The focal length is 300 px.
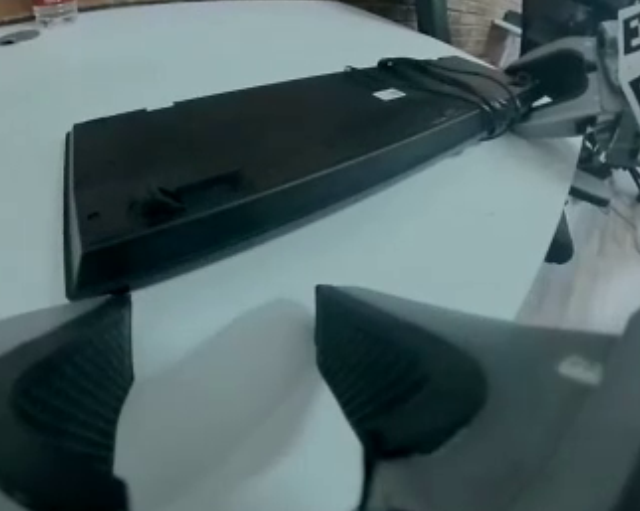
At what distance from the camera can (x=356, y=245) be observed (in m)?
0.161

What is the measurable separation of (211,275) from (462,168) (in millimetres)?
202

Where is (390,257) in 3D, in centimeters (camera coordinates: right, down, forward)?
(3.6, 0.2, 16.3)

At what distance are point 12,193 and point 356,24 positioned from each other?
0.566 meters

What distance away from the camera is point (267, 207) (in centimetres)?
13.0

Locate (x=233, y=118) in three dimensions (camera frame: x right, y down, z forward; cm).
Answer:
(-4.6, -7.7, 15.4)

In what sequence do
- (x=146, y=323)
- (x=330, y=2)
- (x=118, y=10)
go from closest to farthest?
(x=146, y=323)
(x=118, y=10)
(x=330, y=2)

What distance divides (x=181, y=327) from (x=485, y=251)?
0.556ft

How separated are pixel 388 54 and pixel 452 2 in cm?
104.0

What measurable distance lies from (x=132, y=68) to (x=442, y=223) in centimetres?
28.3

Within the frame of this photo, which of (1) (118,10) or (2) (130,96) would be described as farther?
(1) (118,10)

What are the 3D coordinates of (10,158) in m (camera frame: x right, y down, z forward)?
(-0.183, -0.046, 0.113)

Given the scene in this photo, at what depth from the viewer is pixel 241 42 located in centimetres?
28.4

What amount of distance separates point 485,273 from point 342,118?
0.117m

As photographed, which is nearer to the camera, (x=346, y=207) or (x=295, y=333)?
(x=295, y=333)

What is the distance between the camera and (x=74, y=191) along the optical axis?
10.2 centimetres

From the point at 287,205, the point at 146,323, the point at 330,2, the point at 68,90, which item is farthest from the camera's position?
the point at 330,2

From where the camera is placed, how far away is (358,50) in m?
0.350

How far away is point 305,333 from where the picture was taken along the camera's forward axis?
0.422ft

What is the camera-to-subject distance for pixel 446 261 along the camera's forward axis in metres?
0.173

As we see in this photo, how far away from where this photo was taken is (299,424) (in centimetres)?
11.0

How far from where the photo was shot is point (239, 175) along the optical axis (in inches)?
5.03

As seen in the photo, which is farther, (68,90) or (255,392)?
(68,90)
